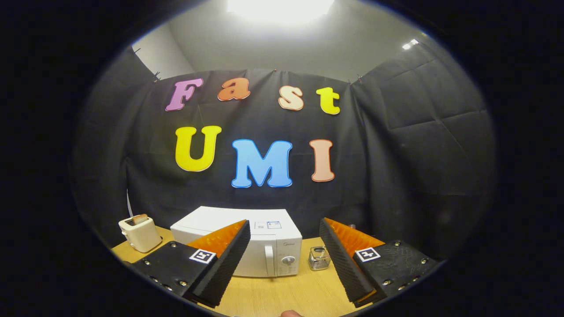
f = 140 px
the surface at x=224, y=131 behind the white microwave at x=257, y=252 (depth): 18.2 inches.
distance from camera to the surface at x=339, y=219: 32.1 inches.
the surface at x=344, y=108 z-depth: 37.7 inches.
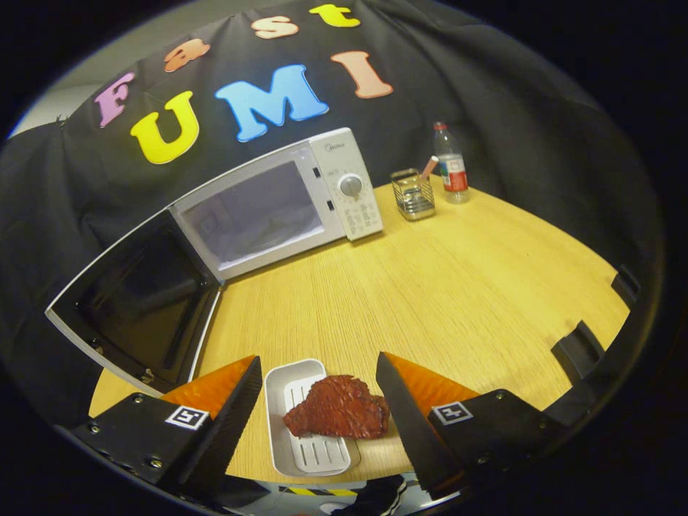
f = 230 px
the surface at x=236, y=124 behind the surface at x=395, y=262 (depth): 10.4 inches.
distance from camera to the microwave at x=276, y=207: 17.2 inches.
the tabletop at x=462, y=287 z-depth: 11.0 inches.
